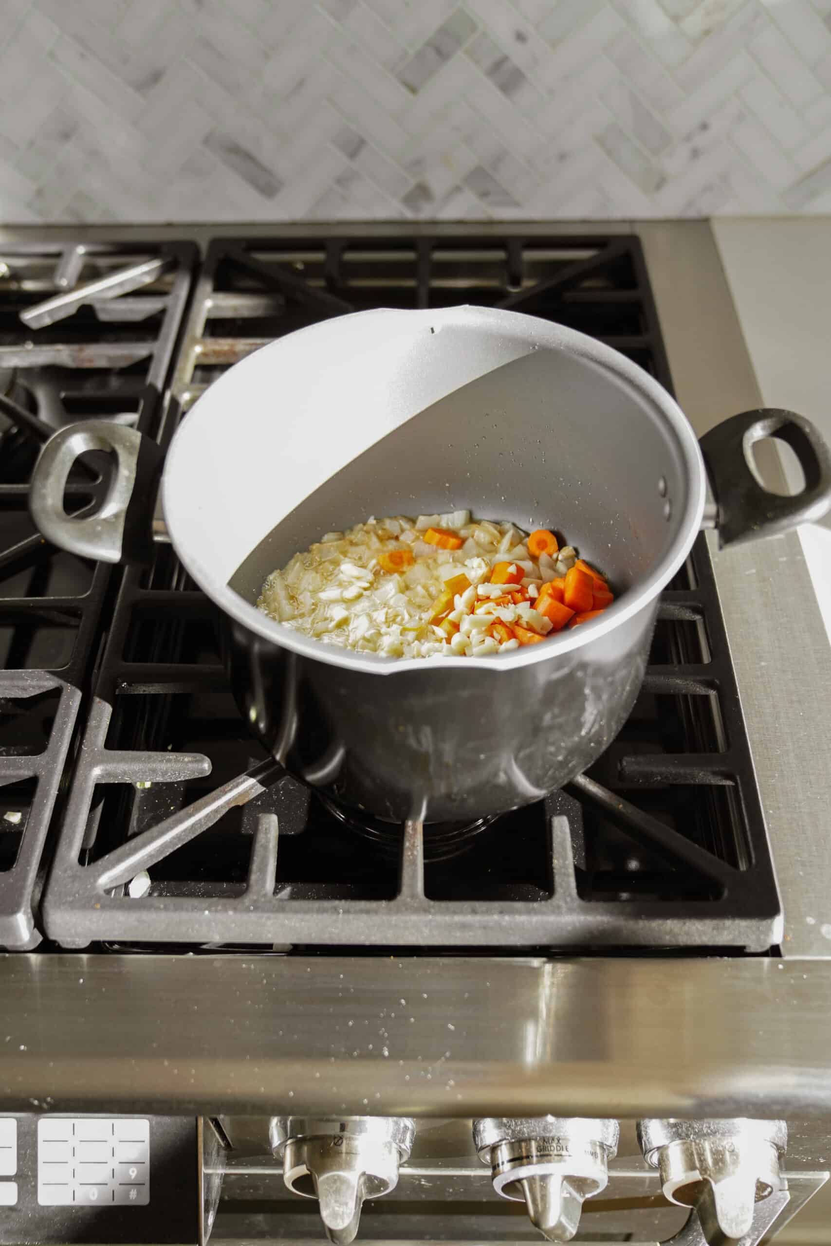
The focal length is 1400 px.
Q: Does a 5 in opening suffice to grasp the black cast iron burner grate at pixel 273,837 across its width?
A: no
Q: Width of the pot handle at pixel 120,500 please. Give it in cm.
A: 7.2 cm
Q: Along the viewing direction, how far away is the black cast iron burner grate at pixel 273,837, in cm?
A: 66.3 cm
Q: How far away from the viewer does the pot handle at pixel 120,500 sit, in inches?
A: 27.6 in
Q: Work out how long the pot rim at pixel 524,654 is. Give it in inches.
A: 8.9 in
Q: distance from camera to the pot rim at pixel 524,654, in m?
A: 0.586 m
